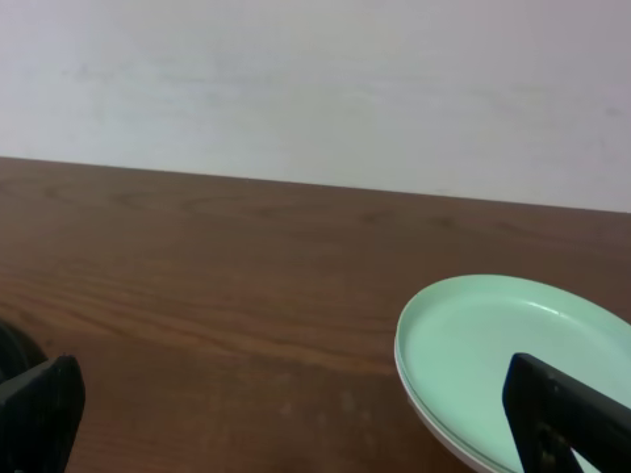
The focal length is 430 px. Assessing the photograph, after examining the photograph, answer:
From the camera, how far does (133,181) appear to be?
0.596 meters

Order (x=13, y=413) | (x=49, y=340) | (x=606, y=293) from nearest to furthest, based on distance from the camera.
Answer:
(x=13, y=413)
(x=49, y=340)
(x=606, y=293)

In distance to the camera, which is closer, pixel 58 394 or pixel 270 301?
pixel 58 394

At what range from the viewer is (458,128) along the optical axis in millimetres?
557

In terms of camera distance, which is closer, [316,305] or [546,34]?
[316,305]

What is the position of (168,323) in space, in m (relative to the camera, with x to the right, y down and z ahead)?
(-0.125, 0.074, 0.354)

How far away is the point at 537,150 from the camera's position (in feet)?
1.839

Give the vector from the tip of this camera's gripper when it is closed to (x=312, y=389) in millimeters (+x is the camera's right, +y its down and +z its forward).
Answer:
(4, 75, 211)

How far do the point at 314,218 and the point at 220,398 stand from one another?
0.279m

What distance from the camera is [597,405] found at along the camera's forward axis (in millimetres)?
73

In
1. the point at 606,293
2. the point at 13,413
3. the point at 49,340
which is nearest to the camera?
the point at 13,413

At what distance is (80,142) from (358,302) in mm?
510

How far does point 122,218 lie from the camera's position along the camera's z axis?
0.504 metres

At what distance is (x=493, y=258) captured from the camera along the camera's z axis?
18.62 inches

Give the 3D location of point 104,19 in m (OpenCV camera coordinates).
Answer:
(-0.279, -0.287, 0.540)

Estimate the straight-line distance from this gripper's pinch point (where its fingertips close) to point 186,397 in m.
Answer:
0.228

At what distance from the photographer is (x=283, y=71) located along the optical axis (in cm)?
54.6

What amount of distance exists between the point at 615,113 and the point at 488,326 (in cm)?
35.4

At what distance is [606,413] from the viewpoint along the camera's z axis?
7.0cm

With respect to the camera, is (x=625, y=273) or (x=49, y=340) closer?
(x=49, y=340)

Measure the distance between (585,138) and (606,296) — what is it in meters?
0.223

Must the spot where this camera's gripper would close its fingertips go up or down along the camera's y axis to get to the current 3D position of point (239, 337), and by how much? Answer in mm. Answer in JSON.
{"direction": "down", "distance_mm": 48}

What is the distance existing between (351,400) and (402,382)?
0.040m

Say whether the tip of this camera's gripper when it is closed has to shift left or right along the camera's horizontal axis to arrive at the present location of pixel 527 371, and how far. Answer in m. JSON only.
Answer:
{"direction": "right", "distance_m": 0.050}

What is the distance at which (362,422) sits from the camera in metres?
0.285

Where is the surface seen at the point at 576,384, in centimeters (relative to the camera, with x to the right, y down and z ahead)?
(4.7, 2.7, 8.0)

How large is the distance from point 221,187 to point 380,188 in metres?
0.224
